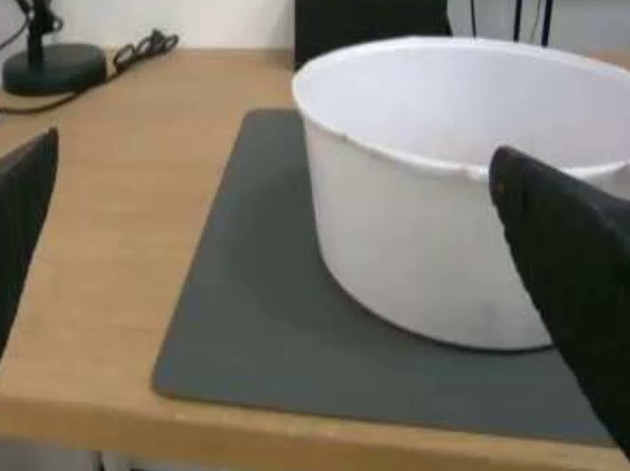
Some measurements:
Operator: Camera distance of the point at 332,359? Reply in plain English.
Robot: The depth is 33.8 cm.
Operator: Give the 3D distance separating the point at 283,105 and the point at 79,322. Reply in plain English.
Robot: approx 37.7 cm
Operator: From where the camera sits, does the point at 496,411 lie nearer than the point at 527,13? (Y/N)
Robot: Y
Operator: The point at 79,322 is how far from the camera? Reply in plain English.
Robot: Its depth is about 35.7 cm.
